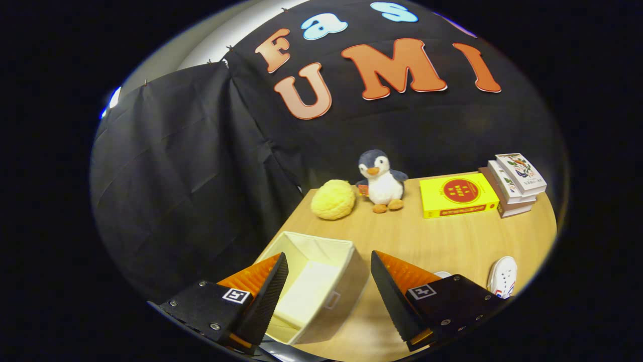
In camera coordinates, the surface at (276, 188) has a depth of 1.047 meters.
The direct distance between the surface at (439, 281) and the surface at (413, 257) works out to 0.330 meters.
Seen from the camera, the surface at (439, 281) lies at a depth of 0.066 meters.
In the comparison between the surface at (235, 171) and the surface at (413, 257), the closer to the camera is the surface at (413, 257).
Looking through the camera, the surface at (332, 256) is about 0.347 meters away.
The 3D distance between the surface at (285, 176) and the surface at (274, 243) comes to 0.742 meters.
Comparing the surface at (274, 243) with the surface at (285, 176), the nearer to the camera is the surface at (274, 243).
